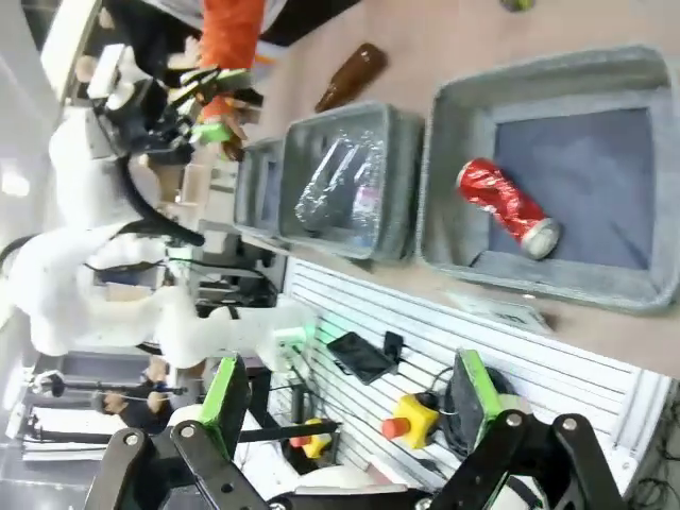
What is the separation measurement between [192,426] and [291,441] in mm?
912

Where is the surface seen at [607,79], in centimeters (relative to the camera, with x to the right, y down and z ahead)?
(25.9, -17.9, 27.9)

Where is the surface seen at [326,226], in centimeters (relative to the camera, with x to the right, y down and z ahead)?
(-2.7, -6.9, 72.7)

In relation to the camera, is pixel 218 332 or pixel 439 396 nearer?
pixel 439 396

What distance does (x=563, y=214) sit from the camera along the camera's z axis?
356mm

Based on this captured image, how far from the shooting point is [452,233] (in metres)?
0.447

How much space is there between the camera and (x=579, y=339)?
335mm

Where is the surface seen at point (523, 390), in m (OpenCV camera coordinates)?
(0.278, 0.194, 0.519)

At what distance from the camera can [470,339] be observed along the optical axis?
616 millimetres

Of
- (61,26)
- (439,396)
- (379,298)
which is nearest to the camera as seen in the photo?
(439,396)

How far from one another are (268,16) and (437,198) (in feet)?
3.077

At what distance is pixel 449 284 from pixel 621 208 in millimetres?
242

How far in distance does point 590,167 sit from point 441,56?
12.21 inches

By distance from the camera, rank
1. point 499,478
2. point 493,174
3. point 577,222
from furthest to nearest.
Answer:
point 493,174
point 577,222
point 499,478

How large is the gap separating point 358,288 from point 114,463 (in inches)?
32.26

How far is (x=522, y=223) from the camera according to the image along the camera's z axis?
1.155 ft

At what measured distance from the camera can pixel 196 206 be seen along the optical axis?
225.8 cm

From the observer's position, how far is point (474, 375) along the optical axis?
0.385ft

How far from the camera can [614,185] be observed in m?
0.306

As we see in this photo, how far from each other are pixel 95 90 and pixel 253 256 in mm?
2362

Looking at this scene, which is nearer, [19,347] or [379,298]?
[379,298]

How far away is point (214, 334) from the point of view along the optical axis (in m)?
0.956

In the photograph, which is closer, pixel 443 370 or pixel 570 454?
pixel 570 454
